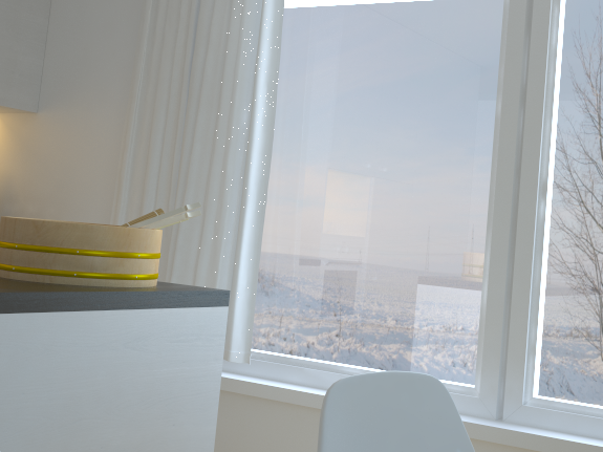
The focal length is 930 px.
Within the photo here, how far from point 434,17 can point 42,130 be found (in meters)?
1.95

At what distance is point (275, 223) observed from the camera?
3696mm

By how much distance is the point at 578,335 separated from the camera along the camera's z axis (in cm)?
299

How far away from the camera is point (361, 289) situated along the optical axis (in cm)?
346

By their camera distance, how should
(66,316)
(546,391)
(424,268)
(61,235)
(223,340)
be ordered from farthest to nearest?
(424,268), (546,391), (223,340), (61,235), (66,316)

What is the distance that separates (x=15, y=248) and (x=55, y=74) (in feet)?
7.57

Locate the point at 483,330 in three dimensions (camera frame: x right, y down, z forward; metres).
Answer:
(0.62, 0.36, 3.17)

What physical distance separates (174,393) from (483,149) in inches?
59.0

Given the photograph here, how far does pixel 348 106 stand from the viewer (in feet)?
11.6

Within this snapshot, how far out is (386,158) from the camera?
3432 millimetres

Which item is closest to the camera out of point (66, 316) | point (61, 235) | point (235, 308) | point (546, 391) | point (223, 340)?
point (66, 316)

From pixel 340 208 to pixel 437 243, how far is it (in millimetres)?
433

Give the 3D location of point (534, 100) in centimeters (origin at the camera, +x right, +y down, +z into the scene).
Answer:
(79, -43, 308)

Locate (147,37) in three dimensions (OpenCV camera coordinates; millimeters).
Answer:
(-645, -795, 3935)

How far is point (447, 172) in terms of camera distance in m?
3.29

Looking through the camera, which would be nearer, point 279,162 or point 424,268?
point 424,268

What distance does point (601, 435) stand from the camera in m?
2.91

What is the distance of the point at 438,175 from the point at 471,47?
0.48 metres

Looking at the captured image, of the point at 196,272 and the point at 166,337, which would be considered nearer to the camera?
the point at 166,337

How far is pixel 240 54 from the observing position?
3.61 metres

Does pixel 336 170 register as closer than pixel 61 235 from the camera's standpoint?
No

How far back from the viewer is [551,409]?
9.88ft

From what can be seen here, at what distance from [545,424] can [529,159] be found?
869 mm
